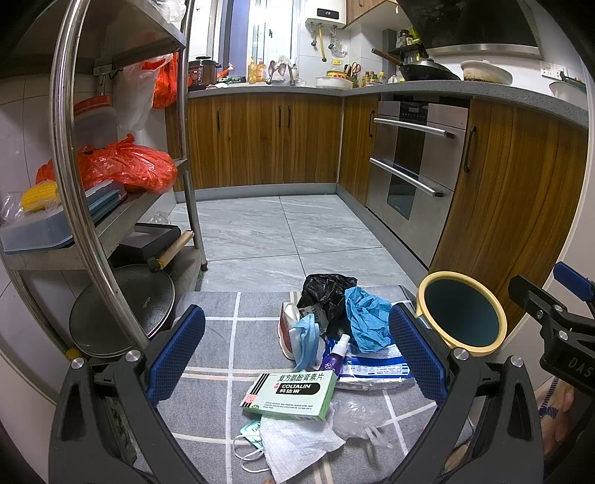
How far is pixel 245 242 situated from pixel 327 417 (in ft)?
3.10

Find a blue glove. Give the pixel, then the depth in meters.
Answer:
(364,320), 0.352 meters

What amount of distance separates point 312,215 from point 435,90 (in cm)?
99.4

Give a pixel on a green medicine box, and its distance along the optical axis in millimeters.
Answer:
(292,395), 243 millimeters

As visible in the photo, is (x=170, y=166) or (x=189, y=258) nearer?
(x=170, y=166)

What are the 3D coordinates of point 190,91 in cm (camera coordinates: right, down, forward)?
(-70.0, -103.5, 117.4)

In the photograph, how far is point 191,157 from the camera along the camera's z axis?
137.1cm

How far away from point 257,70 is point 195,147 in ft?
3.09

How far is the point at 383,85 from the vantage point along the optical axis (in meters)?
0.83

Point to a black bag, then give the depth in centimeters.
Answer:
(324, 294), 38.9 centimeters

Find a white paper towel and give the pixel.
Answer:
(298,447)

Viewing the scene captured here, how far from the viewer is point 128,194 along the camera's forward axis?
0.36m

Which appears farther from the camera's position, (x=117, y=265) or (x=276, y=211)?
(x=276, y=211)

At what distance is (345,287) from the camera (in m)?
0.41

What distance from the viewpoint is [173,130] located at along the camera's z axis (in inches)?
48.86

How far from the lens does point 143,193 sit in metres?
0.37

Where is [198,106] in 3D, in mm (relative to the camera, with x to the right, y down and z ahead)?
(-625, -892, 1189)

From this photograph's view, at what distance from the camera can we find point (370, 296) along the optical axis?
40.3cm

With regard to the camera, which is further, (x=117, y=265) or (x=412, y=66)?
(x=412, y=66)

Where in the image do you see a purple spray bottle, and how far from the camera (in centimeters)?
(335,357), 31.0 centimeters

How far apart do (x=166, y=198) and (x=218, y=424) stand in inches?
56.90

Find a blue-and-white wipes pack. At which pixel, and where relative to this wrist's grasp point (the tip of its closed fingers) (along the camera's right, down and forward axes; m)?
[376,372], offset (0.127, 0.165, 0.168)

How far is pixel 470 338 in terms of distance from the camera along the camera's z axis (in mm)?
450
